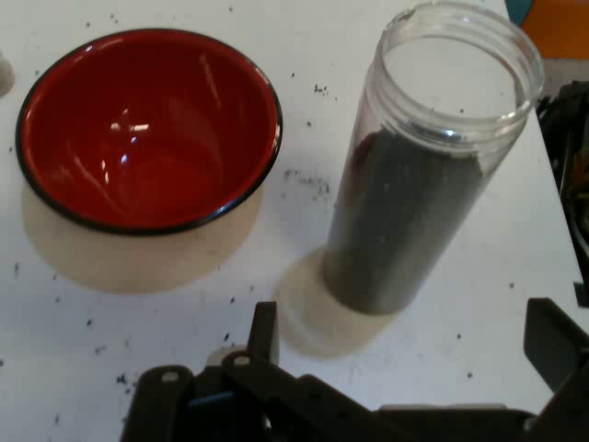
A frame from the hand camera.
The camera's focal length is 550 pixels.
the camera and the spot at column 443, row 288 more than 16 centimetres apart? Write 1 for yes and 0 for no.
1

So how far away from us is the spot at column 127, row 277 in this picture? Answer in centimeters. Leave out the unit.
34.8

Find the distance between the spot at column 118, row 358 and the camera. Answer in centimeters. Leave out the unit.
32.4

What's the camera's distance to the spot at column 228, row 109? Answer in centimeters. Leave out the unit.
37.7

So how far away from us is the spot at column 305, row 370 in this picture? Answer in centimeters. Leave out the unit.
32.7

